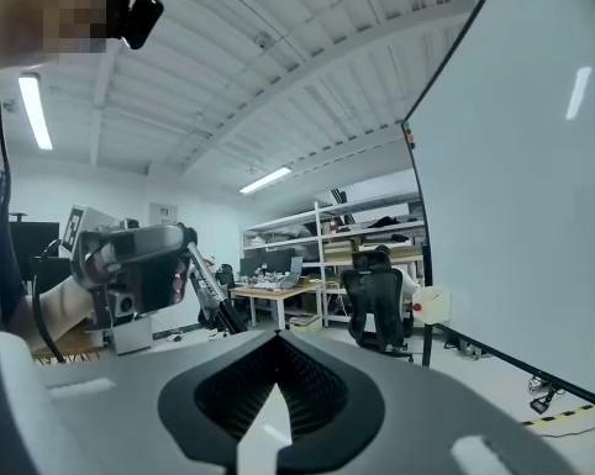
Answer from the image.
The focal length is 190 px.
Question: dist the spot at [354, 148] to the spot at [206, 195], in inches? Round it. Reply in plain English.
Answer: The distance of the spot at [354, 148] from the spot at [206, 195] is about 105 in.

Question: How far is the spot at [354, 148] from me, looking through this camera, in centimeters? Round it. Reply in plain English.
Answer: The spot at [354, 148] has a depth from the camera of 268 cm.

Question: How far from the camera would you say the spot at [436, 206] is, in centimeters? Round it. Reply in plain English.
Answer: The spot at [436, 206] is at a depth of 62 cm.

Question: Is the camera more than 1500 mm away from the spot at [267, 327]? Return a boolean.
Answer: True

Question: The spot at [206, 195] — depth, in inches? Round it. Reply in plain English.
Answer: The estimated depth of the spot at [206, 195] from the camera is 125 in.

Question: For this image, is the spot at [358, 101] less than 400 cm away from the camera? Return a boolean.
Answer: True

